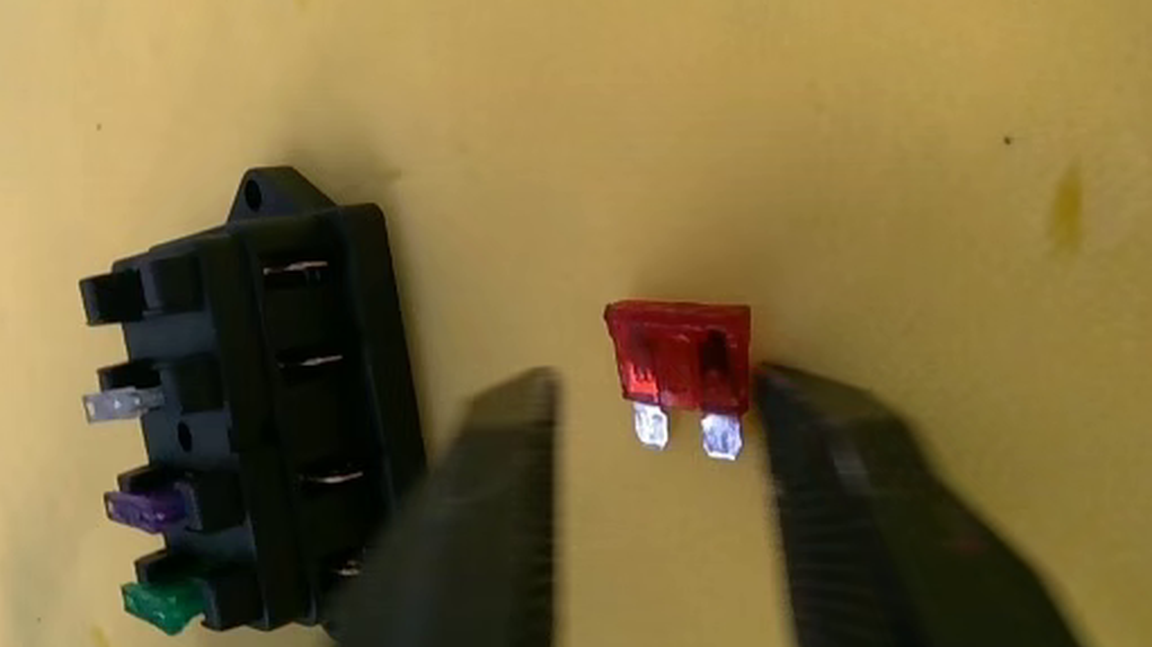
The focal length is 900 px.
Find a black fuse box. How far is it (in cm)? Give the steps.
Position in the image: (262, 375)
Edges: (220, 226), (289, 621)
Size in the image = sqrt((289 - 220)^2 + (621 - 226)^2) = 401 px
Real size: about 6.2 cm
Distance from the camera = focal length * real size / size in the image = 900 * 6.2 / 401 = 13.9 cm
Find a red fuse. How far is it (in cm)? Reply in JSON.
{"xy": [679, 350], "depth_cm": 10.1}
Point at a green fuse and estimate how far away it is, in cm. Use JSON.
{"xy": [167, 605], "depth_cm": 13.9}
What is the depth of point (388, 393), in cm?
14.3
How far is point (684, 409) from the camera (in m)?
0.104
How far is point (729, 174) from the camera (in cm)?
10.0
